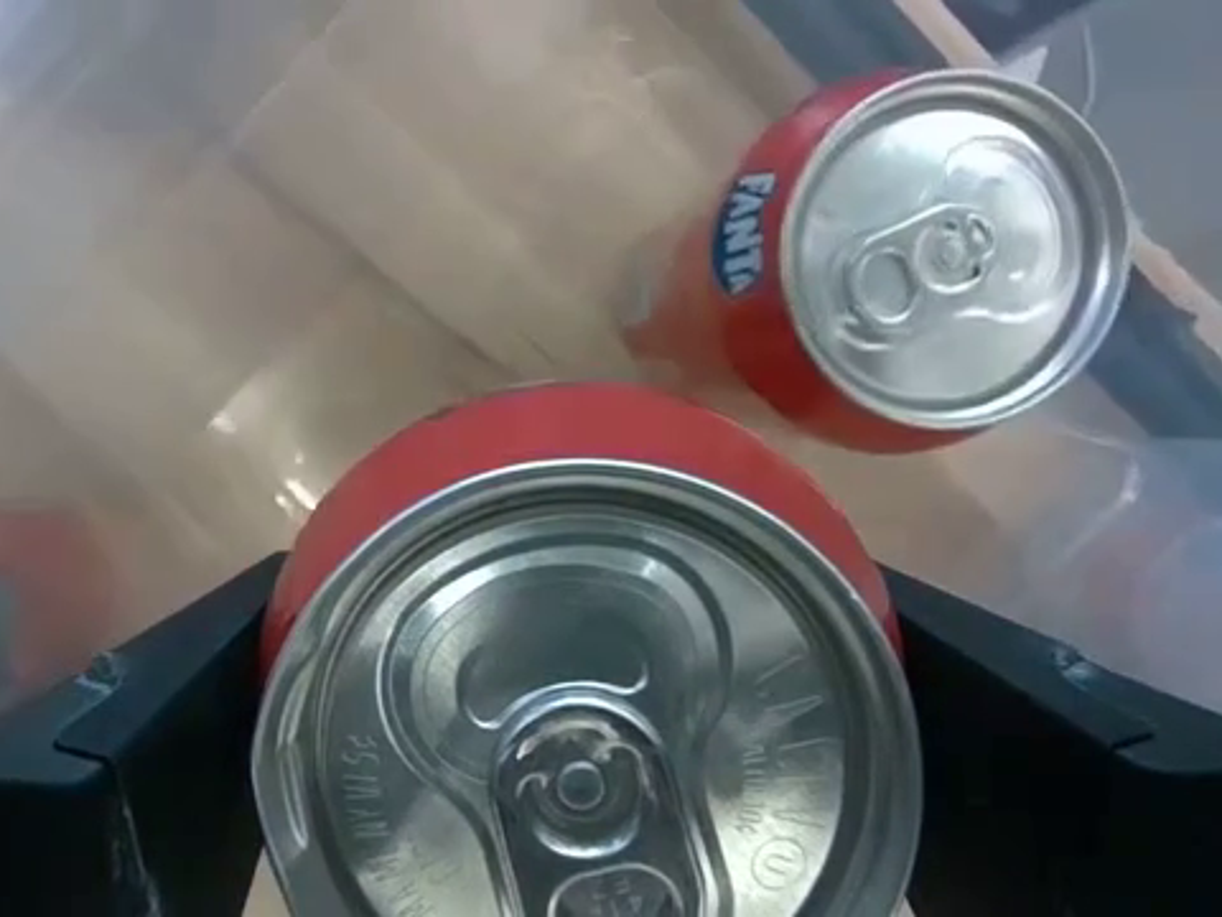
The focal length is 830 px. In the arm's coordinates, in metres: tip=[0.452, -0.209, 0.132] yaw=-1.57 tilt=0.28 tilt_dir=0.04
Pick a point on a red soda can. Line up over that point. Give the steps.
Red soda can: pixel (574, 689)
Spot straight below the gripper: (572, 598)
Error right in the image ≈ -0.003 m
Error up in the image ≈ 0.000 m
Image right, in the arm's axes = (cos(yaw), sin(yaw)) = (cos(-1.57), sin(-1.57)) = (0.001, -1.000)
Image up, in the arm's axes = (-sin(yaw), cos(yaw)) = (1.000, 0.001)
Move = error right × image right + error up × image up = -0.003 × (0.001, -1.000) + 0.000 × (1.000, 0.001) = (0.000, 0.003) m
Goal = tip + move = (0.452, -0.209) + (0.000, 0.003) = (0.452, -0.206) m
Length of the move = √(0.000² + 0.003²) = 0.003 m
Lined up to begin with (within 0.02 m)? 0.003 < 0.02, so yes
